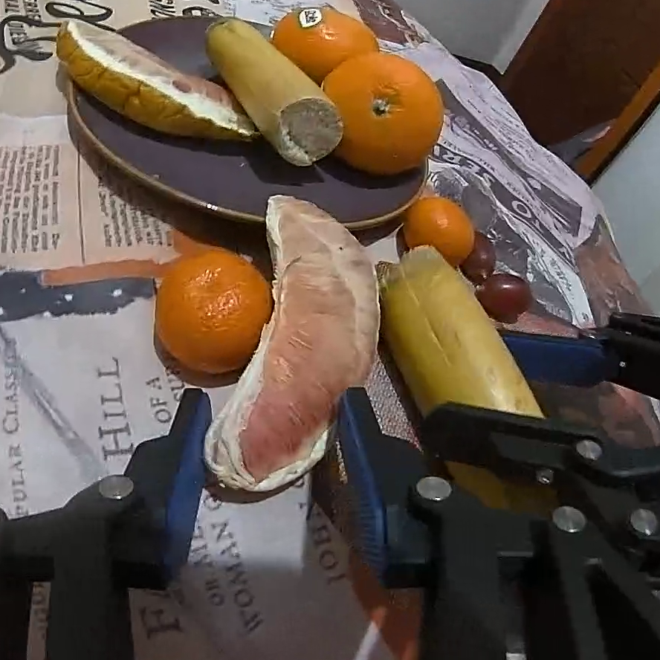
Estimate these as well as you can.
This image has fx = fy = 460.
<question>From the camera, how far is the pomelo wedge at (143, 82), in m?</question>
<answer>The depth is 0.181 m.</answer>
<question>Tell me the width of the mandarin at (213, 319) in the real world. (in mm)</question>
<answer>Around 33 mm, I'd say.</answer>
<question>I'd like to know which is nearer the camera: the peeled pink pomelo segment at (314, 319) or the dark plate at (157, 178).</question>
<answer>The peeled pink pomelo segment is nearer the lens.</answer>
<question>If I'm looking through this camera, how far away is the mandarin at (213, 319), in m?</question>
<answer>About 0.125 m.</answer>
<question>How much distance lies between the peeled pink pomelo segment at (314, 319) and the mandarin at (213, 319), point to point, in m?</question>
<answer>I'd say 0.029 m.</answer>
